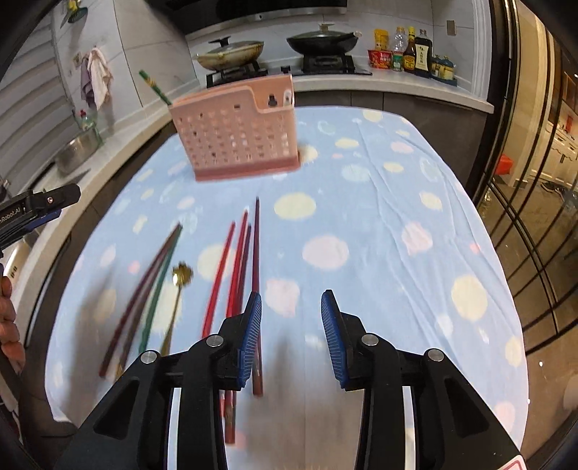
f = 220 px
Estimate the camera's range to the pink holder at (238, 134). 28.8 centimetres
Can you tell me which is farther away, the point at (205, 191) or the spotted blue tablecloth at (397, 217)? The point at (205, 191)
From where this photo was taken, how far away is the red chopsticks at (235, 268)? 23.4 centimetres
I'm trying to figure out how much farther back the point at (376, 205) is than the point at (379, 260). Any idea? 5.0 centimetres
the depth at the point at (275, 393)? 15.2 centimetres
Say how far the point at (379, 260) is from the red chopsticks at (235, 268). 15.1 centimetres
